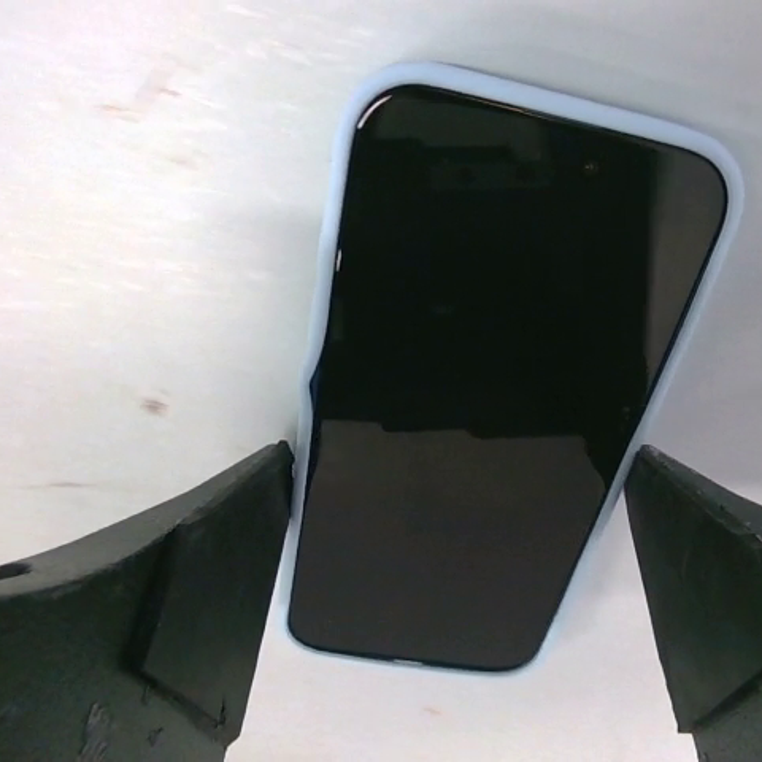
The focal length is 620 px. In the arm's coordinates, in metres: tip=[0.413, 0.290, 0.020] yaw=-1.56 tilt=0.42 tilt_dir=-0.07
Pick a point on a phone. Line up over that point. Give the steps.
Phone: at (492, 348)
Where the gripper would land: (457, 455)
Gap right in the image ≈ 0.007 m
Gap up in the image ≈ 0.030 m
Image right, in the arm's axes = (cos(yaw), sin(yaw)) = (cos(-1.56), sin(-1.56)) = (0.011, -1.000)
Image up, in the arm's axes = (-sin(yaw), cos(yaw)) = (1.000, 0.011)
Move = gap right × image right + gap up × image up = 0.007 × (0.011, -1.000) + 0.030 × (1.000, 0.011) = (0.030, -0.007) m
Goal = tip + move = (0.413, 0.290) + (0.030, -0.007) = (0.443, 0.283) m
Distance to move = √(0.030² + (-0.007)²) = 0.031 m
Lined up already (within 0.02 m)? 0.031 ≥ 0.02, so no
